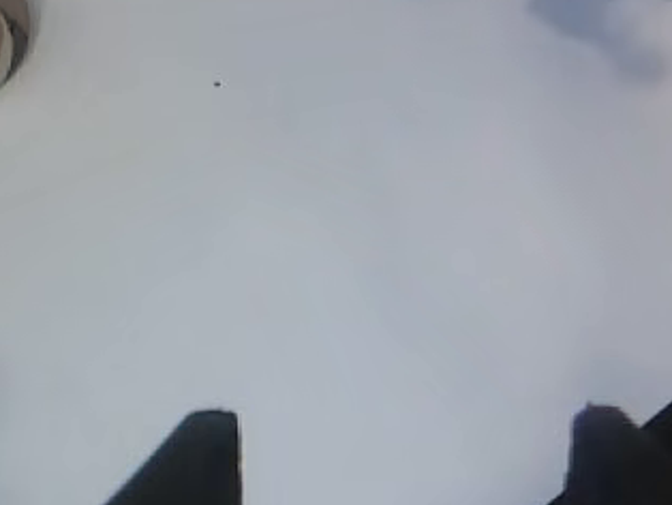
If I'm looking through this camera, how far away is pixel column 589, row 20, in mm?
385 mm
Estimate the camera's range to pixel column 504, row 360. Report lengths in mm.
378 mm
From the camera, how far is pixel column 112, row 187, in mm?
384 mm
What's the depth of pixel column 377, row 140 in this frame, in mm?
384 mm
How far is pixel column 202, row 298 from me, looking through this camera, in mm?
381 mm
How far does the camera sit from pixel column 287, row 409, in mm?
378 mm
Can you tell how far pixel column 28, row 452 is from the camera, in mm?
379 mm
